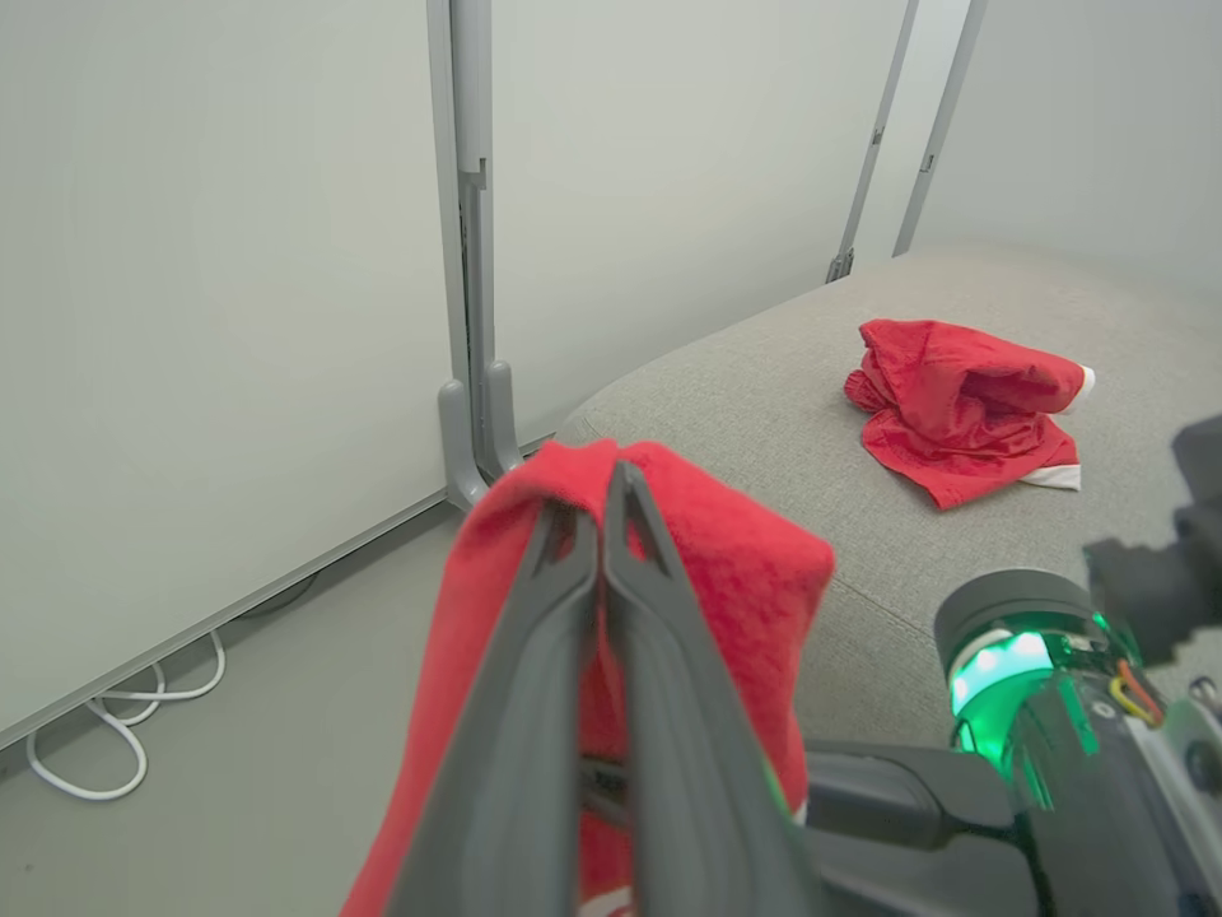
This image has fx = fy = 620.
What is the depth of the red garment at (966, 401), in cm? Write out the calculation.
Physical span ≈ 13.6 cm
Edge pixels: (952, 506), (977, 330)
Span in the image = √((977 − 952)² + (506 − 330)²) = 178 px
Distance = focal length × physical span / span in the image = 620 × 13.6 / 178 = 47.4 cm
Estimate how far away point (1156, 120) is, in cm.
102.6
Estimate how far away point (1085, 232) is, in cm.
115.8
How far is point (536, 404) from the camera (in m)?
0.96
